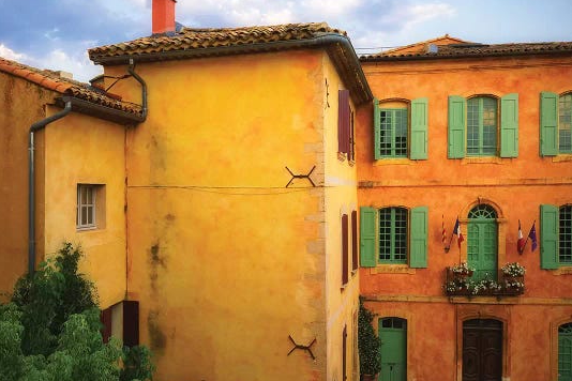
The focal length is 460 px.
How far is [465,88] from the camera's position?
48.9ft

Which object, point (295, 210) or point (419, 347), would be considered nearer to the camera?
point (295, 210)

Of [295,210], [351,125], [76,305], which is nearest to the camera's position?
[76,305]

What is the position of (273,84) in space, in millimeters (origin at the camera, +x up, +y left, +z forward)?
(2119, 253, 9026)

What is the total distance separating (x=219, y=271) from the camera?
9.35 m

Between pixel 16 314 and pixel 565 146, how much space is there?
15.6 m

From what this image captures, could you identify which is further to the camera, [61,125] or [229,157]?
[229,157]

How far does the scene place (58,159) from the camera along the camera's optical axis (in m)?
7.63

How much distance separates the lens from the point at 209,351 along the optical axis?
9397 millimetres

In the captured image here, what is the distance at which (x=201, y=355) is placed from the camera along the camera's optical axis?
31.0ft

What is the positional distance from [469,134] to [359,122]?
3.53 metres

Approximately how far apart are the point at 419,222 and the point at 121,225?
9.48 metres

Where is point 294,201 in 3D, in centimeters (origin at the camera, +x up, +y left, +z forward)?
(-22, -15, 901)

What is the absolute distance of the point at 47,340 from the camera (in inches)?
259

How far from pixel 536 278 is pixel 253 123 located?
1096cm

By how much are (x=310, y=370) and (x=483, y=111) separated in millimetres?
10401

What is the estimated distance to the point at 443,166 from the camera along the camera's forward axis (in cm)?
1503

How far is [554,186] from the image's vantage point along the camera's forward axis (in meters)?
14.7

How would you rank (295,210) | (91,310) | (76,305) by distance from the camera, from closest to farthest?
(91,310) < (76,305) < (295,210)

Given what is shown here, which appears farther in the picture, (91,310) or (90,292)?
(90,292)

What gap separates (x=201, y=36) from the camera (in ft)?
30.7

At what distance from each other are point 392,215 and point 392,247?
107 cm

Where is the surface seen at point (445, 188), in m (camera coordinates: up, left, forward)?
(0.06, -5.09, 15.04)
